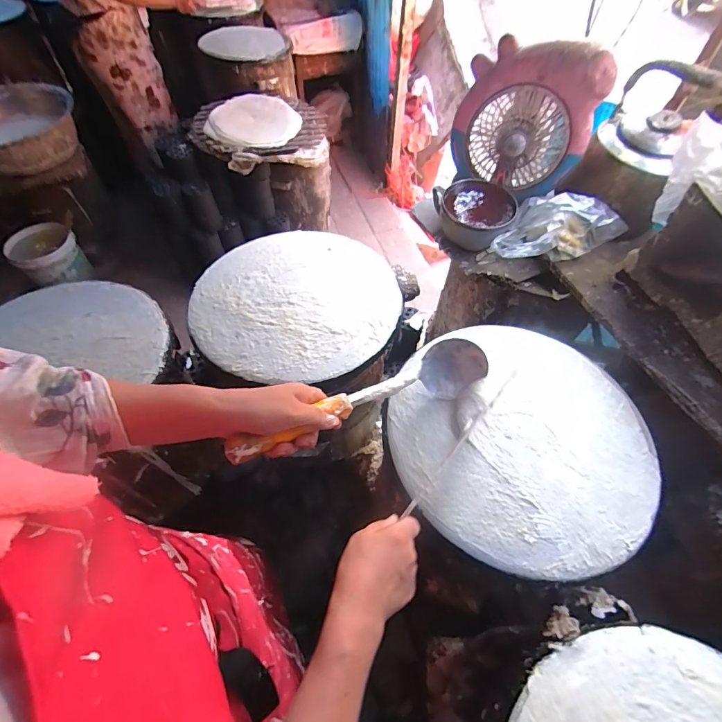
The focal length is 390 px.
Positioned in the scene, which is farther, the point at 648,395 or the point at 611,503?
the point at 648,395

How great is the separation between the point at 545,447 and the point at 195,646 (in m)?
0.47

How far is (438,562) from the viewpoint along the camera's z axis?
74.8 cm

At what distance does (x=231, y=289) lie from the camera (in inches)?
28.33

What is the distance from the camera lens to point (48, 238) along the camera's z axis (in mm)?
1747

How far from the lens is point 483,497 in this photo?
1.651 feet

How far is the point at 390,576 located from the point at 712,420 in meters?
0.54

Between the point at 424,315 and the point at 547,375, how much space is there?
70.2 cm

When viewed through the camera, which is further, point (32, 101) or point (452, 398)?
point (32, 101)

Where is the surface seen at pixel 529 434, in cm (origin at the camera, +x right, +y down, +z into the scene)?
(23.8, 10.4, 54.7)

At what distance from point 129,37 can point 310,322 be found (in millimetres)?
1705

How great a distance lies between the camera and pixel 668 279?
673mm

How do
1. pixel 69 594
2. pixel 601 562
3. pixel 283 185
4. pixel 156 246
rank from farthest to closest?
pixel 156 246, pixel 283 185, pixel 601 562, pixel 69 594

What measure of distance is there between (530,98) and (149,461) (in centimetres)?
95.9

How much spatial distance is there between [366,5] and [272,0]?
525mm

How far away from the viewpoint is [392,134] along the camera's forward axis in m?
2.31

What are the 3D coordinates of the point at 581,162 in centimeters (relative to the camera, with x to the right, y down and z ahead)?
(44.3, -39.8, 77.5)

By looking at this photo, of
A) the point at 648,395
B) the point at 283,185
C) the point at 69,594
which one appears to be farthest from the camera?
the point at 283,185

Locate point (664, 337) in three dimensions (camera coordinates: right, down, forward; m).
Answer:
(0.528, -0.040, 0.671)

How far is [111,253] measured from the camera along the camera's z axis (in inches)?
73.48

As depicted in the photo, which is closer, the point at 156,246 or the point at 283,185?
the point at 283,185

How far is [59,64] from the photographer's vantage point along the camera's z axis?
5.768 feet

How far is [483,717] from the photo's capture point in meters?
0.49
